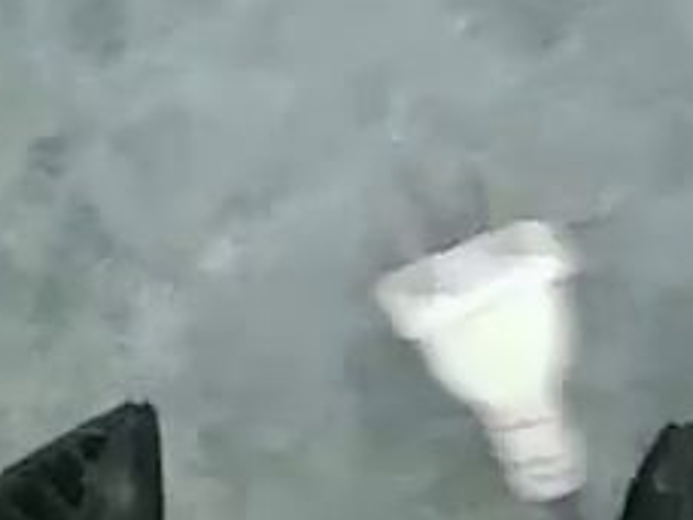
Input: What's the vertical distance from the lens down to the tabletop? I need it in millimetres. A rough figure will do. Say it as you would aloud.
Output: one hundred seventy millimetres
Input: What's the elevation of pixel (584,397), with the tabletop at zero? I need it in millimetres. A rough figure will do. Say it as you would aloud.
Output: zero millimetres
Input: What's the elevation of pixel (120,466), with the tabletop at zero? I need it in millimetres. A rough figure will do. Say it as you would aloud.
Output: sixty-five millimetres
